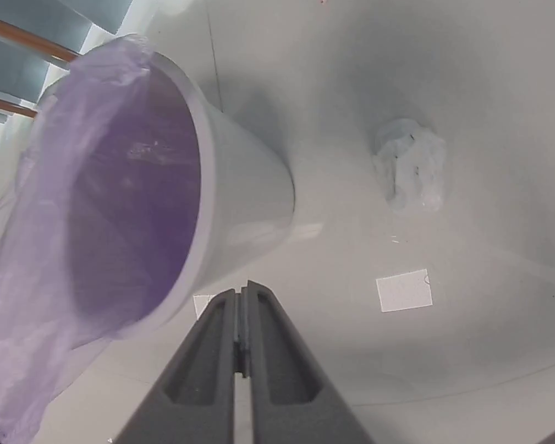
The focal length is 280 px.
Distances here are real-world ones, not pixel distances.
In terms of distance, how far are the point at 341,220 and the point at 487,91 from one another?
0.261m

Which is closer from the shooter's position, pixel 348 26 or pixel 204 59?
pixel 348 26

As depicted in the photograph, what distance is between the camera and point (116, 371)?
1.788 feet

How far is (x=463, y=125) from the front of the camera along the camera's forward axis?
1.046 feet

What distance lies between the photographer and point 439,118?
329mm

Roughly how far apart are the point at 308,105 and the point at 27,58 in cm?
81.5

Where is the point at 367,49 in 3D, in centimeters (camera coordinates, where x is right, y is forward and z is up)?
(13.9, 35.8, 24.3)

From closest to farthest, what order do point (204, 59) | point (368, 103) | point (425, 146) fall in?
1. point (425, 146)
2. point (368, 103)
3. point (204, 59)

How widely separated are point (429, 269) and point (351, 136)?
7.88 inches

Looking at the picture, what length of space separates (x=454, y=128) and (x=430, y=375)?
1.036 ft

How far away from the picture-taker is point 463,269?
328 millimetres

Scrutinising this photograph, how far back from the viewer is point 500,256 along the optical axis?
31.1 centimetres

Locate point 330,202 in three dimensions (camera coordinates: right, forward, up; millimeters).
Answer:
(72, 388, 26)

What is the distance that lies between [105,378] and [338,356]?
20.52 inches

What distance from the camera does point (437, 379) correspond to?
0.339 meters

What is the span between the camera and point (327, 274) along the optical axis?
391 millimetres

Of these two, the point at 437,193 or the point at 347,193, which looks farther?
the point at 347,193

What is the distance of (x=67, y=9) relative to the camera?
1.511 feet

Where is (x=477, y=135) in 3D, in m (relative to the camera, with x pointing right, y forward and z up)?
(0.258, 0.314, 0.095)

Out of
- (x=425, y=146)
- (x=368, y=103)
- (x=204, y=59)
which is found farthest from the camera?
(x=204, y=59)

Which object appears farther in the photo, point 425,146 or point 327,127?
point 327,127

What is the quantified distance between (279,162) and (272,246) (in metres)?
0.118

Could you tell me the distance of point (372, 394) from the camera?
1.208 ft
